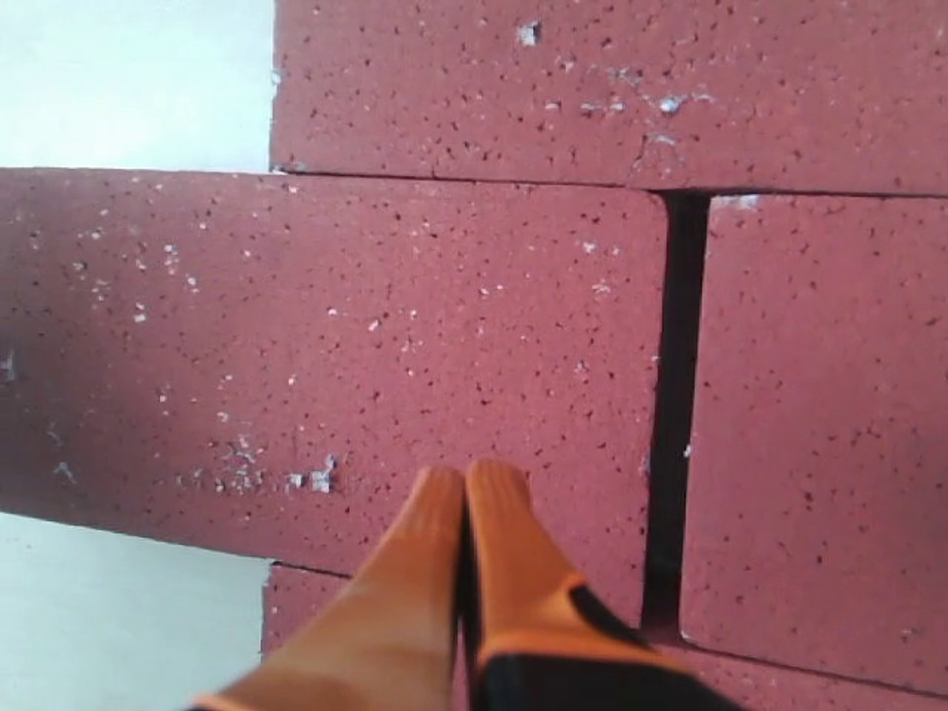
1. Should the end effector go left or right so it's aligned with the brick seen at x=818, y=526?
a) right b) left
a
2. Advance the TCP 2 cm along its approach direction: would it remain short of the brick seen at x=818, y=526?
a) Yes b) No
a
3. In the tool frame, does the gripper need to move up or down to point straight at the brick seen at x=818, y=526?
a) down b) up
a
